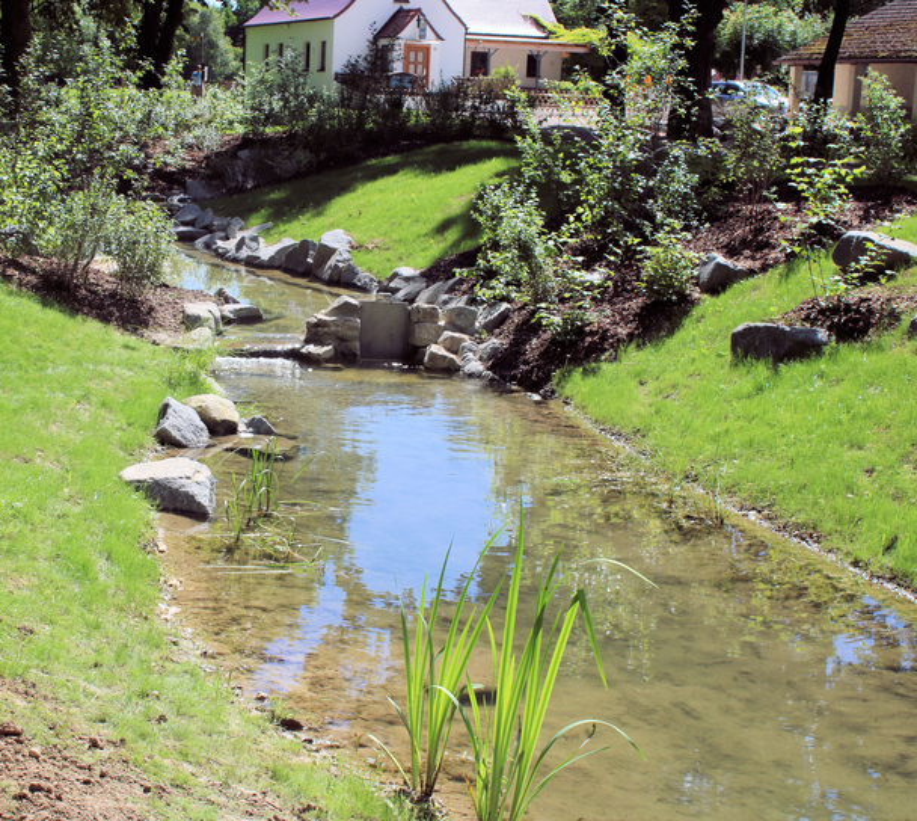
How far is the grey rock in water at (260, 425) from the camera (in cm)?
1048.4
